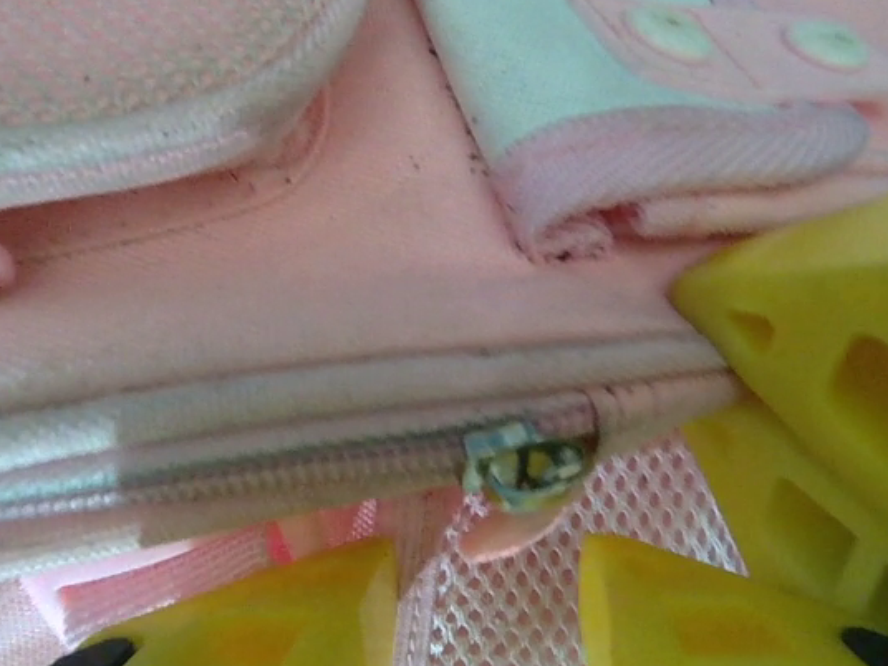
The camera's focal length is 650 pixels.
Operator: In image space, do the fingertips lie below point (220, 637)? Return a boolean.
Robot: False
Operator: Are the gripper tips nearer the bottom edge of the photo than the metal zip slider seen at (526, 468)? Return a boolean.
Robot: True
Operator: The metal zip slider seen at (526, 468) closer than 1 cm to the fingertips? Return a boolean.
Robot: False
